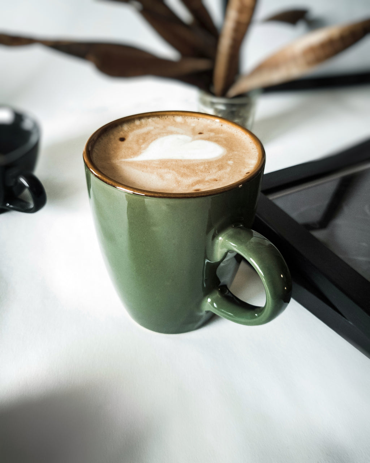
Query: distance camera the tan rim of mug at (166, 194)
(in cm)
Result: It's roughly 27.2 cm from the lens.
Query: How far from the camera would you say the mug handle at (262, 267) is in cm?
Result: Close to 27.9 cm.
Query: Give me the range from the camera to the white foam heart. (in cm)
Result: I'd estimate 32.5 cm.
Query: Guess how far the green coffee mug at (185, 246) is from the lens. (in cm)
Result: The camera is 28.9 cm from the green coffee mug at (185, 246).
